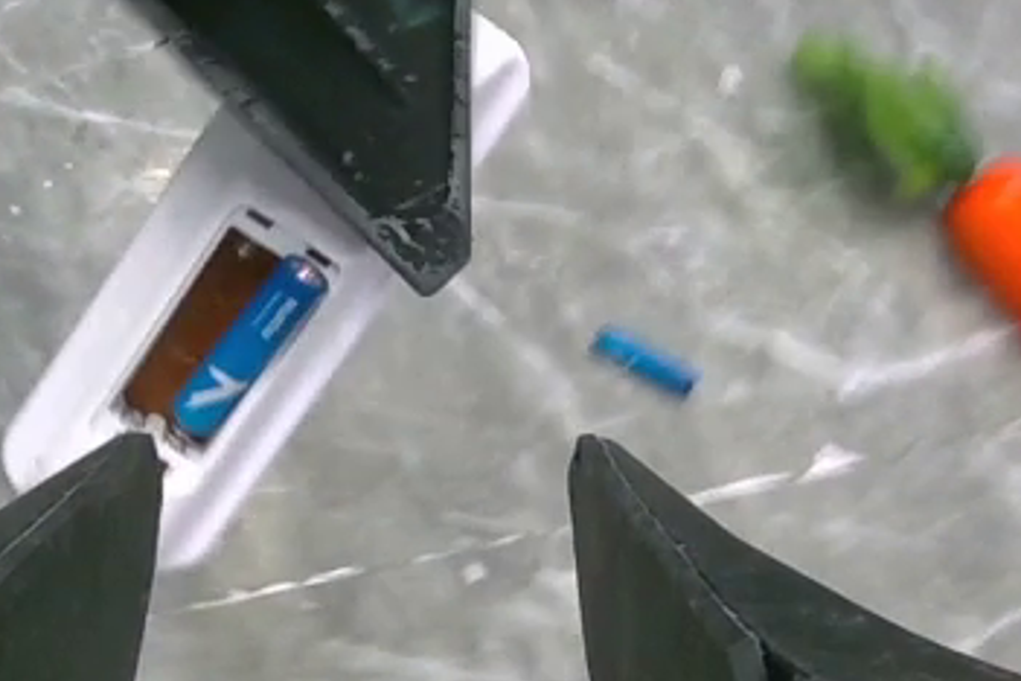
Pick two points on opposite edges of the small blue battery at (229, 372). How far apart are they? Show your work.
True size ≈ 4.4 cm
Edges: (182, 433), (313, 266)
Apparent size = sqrt((313 - 182)^2 + (433 - 266)^2) = 212 px
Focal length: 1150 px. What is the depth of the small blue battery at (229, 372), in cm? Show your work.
Distance from the camera = focal length * true size / apparent size = 1150 * 4.4 / 212 = 23.9 cm
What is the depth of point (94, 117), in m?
0.429
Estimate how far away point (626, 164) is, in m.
0.486
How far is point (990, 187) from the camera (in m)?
0.493
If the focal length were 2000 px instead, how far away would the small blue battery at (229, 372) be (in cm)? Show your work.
Distance from the camera = focal length * true size / apparent size = 2000 * 4.4 / 212 = 41.5 cm
